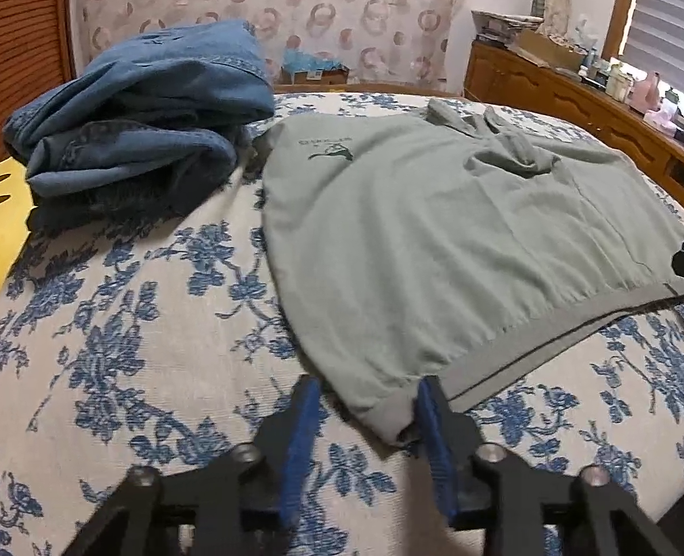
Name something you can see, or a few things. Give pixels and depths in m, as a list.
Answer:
- grey-green pants (449, 233): 0.202 m
- bed (103, 348): 0.129 m

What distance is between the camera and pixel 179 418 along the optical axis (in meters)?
0.12

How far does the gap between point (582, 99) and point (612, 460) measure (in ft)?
5.56

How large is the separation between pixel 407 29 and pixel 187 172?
84.31 inches

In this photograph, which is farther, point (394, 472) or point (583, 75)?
point (583, 75)

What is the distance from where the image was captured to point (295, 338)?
0.15 metres

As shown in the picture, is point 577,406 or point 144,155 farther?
point 144,155

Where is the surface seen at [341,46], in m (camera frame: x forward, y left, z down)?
(1.757, 0.032, -1.356)

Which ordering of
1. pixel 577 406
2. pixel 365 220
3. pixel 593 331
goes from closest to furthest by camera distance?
1. pixel 577 406
2. pixel 593 331
3. pixel 365 220

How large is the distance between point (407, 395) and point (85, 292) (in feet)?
0.56

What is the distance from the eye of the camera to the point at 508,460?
0.218 feet

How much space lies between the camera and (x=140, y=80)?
0.504 feet

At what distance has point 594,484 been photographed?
5.3cm

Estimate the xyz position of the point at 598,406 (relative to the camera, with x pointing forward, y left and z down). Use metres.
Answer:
(0.124, -0.118, 0.059)

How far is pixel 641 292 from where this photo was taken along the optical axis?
171mm

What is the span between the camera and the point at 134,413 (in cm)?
11.3

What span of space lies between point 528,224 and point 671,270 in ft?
0.48

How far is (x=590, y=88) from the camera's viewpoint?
1.20 m
